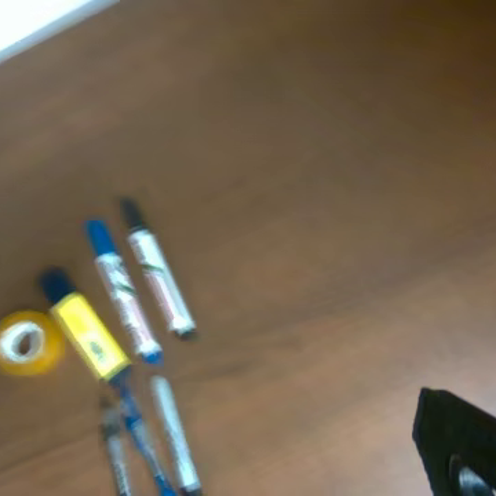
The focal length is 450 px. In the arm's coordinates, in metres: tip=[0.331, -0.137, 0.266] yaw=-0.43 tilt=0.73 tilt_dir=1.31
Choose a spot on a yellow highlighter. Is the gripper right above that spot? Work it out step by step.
Yellow highlighter: at (72, 312)
Going straight down, the gripper lands at: (256, 389)
Gap right in the picture ≈ -0.154 m
Gap up in the picture ≈ 0.062 m
Picture right, in the arm's axes = (cos(yaw), sin(yaw)) = (cos(-0.43), sin(-0.43)) = (0.909, -0.417)
Picture up, in the arm's axes = (-sin(yaw), cos(yaw)) = (0.417, 0.909)
Move = gap right × picture right + gap up × picture up = -0.154 × (0.909, -0.417) + 0.062 × (0.417, 0.909) = (-0.114, 0.121) m
Goal = tip + move = (0.331, -0.137) + (-0.114, 0.121) = (0.217, -0.016) m
Length of the move = √((-0.114)² + 0.121²) = 0.166 m
Lined up (within 0.02 m)? 0.166 ≥ 0.02, so no
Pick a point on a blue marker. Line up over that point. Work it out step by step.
Blue marker: at (108, 261)
Going straight down, the gripper lands at: (256, 389)
Gap right in the picture ≈ -0.126 m
Gap up in the picture ≈ 0.107 m
Picture right, in the arm's axes = (cos(yaw), sin(yaw)) = (cos(-0.43), sin(-0.43)) = (0.909, -0.417)
Picture up, in the arm's axes = (-sin(yaw), cos(yaw)) = (0.417, 0.909)
Move = gap right × picture right + gap up × picture up = -0.126 × (0.909, -0.417) + 0.107 × (0.417, 0.909) = (-0.070, 0.150) m
Goal = tip + move = (0.331, -0.137) + (-0.070, 0.150) = (0.261, 0.013) m
Length of the move = √((-0.070)² + 0.150²) = 0.166 m
Lined up to begin with (within 0.02 m)? 0.166 ≥ 0.02, so no
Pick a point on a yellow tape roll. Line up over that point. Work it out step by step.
Yellow tape roll: at (25, 343)
Going straight down, the gripper lands at: (256, 389)
Gap right in the picture ≈ -0.203 m
Gap up in the picture ≈ 0.037 m
Picture right, in the arm's axes = (cos(yaw), sin(yaw)) = (cos(-0.43), sin(-0.43)) = (0.909, -0.417)
Picture up, in the arm's axes = (-sin(yaw), cos(yaw)) = (0.417, 0.909)
Move = gap right × picture right + gap up × picture up = -0.203 × (0.909, -0.417) + 0.037 × (0.417, 0.909) = (-0.169, 0.118) m
Goal = tip + move = (0.331, -0.137) + (-0.169, 0.118) = (0.162, -0.019) m
Length of the move = √((-0.169)² + 0.118²) = 0.206 m
Lined up to begin with (within 0.02 m)? 0.206 ≥ 0.02, so no
